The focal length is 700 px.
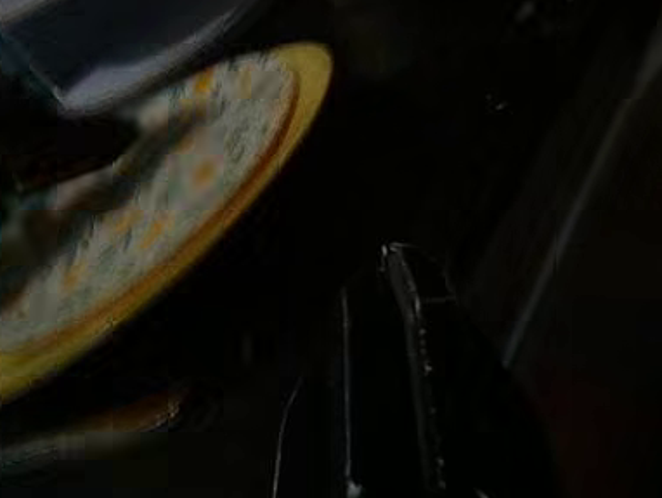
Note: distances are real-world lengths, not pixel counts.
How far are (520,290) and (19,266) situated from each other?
0.714ft

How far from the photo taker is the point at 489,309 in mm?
227

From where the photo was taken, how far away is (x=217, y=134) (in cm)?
31.2

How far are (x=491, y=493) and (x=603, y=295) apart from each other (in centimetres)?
22.2

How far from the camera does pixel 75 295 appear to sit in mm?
274

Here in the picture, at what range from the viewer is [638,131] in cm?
28.1

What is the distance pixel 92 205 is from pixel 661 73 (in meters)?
0.262

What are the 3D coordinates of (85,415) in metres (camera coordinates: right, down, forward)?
(-0.087, 0.058, 0.253)

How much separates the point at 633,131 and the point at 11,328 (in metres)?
0.263

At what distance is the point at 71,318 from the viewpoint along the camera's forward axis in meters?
0.260

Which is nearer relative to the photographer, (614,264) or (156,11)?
(614,264)

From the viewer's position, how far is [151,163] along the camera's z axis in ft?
1.071

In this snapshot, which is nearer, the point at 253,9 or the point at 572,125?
the point at 572,125

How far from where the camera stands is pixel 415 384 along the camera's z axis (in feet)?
0.252

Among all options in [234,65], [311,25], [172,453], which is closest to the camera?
[172,453]

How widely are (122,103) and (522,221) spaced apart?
0.353 m

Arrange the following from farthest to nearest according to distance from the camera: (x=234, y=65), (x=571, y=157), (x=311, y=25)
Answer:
(x=311, y=25) > (x=234, y=65) > (x=571, y=157)

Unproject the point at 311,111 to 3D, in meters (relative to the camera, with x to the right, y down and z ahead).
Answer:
(-0.008, -0.050, 0.248)

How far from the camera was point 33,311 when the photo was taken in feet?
0.924

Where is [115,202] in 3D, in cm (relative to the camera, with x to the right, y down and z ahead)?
(-10.0, -2.2, 31.8)

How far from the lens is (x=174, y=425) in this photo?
0.751 ft

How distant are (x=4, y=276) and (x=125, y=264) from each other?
0.253 feet

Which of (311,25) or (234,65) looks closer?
(234,65)
